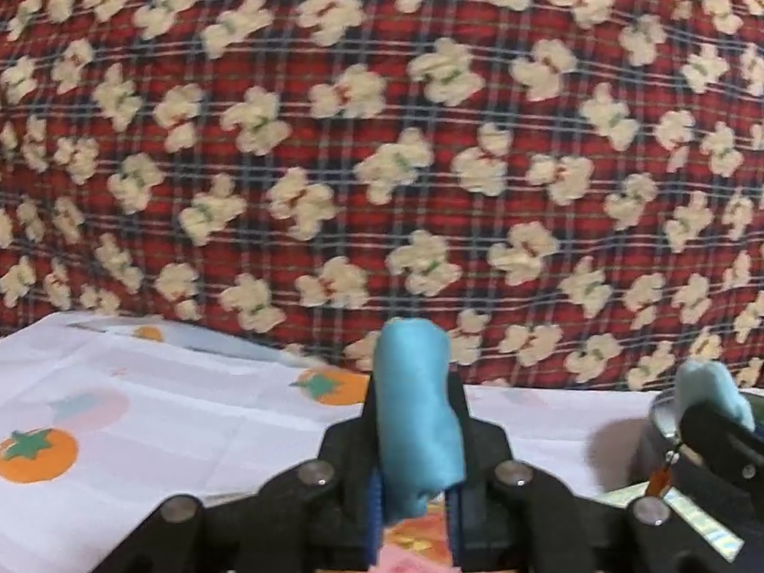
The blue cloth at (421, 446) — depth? approximately 3.0 in
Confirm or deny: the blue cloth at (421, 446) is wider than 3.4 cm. nope
